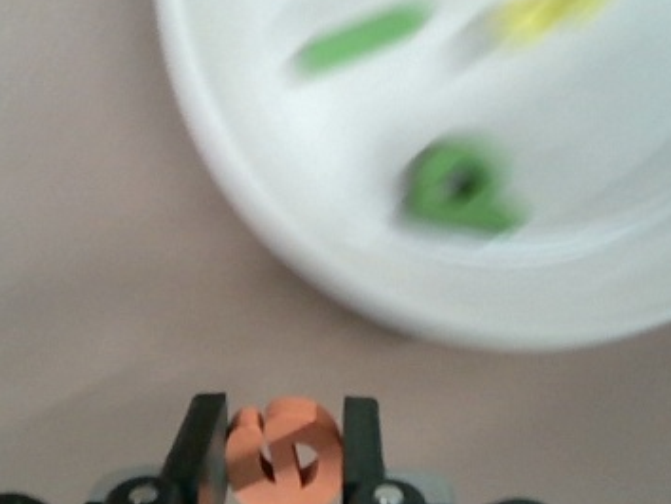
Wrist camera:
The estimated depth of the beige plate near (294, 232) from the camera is eighteen centimetres.
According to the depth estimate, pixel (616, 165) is twenty-one centimetres from the camera.
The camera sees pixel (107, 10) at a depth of eighteen centimetres.
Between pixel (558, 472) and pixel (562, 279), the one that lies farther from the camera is pixel (558, 472).
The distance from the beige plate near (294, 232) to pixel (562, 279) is eight centimetres.
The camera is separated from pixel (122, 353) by twenty-two centimetres.
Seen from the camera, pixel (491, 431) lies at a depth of twenty-four centimetres.
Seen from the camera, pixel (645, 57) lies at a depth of twenty centimetres.
